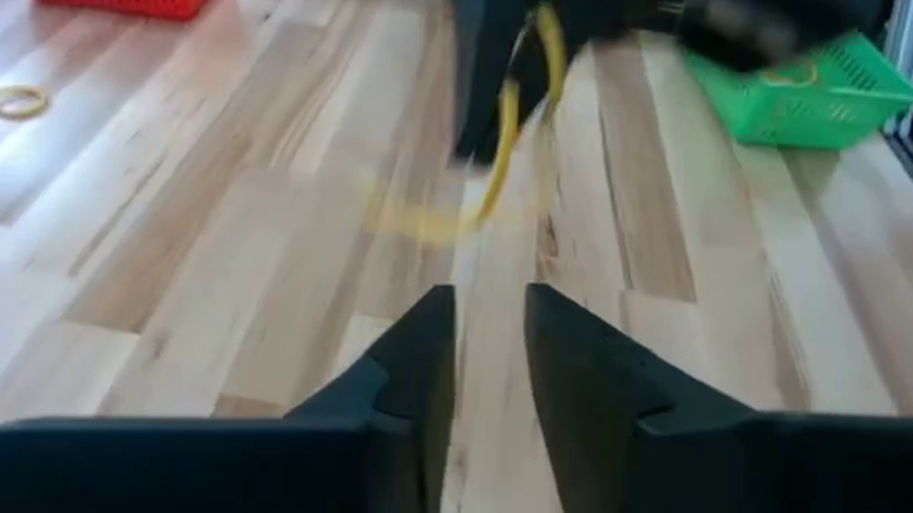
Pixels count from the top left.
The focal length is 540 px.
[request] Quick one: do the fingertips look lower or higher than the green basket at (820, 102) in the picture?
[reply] lower
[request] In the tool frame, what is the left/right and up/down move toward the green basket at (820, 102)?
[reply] 23.5 cm right; 0.5 cm up
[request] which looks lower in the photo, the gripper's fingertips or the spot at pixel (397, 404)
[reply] the spot at pixel (397, 404)
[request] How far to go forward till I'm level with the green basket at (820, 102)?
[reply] around 26.2 cm
